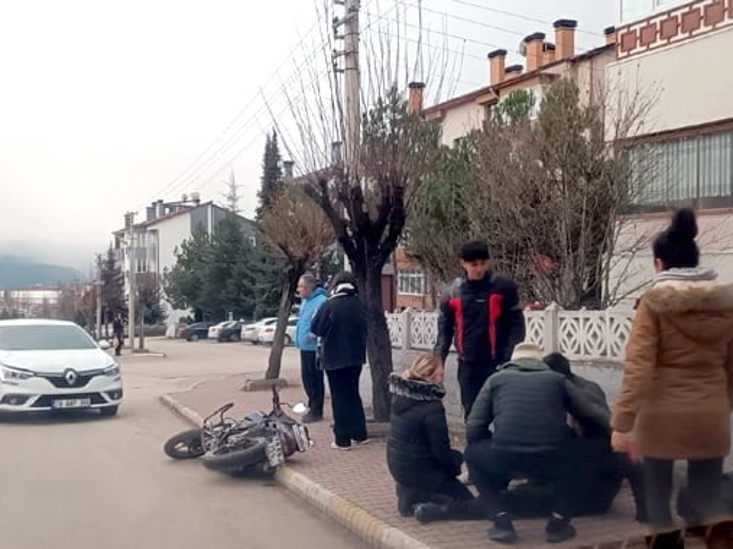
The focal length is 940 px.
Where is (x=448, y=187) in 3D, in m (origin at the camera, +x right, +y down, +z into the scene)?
(1.26, -1.33, 14.30)

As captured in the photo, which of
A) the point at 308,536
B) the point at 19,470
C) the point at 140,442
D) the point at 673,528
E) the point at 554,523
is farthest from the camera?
the point at 140,442

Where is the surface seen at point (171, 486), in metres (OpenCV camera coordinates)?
(-1.87, 2.04, 9.23)

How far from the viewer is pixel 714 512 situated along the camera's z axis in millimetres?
4800

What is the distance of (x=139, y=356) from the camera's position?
36.8 m

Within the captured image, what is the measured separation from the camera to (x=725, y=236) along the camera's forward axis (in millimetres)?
12134

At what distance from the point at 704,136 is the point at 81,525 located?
30.9 ft

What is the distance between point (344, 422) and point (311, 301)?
102 inches

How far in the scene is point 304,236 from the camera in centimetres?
1817

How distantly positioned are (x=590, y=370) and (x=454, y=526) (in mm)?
2824

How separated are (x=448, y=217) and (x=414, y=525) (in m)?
7.95

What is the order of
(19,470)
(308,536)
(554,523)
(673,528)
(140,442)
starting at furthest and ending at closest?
1. (140,442)
2. (19,470)
3. (308,536)
4. (554,523)
5. (673,528)

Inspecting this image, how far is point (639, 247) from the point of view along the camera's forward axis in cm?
1136

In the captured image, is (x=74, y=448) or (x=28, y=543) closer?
(x=28, y=543)

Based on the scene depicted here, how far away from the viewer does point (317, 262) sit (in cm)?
1942

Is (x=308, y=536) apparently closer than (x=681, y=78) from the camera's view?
Yes

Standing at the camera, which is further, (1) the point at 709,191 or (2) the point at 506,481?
(1) the point at 709,191

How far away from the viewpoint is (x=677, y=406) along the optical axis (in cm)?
446

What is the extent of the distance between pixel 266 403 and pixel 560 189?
6.42 metres

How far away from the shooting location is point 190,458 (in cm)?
1069

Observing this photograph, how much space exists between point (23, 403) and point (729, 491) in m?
10.9

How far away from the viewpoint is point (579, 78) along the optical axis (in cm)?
1333

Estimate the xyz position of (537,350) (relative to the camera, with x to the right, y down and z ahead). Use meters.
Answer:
(1.12, 0.50, 6.15)
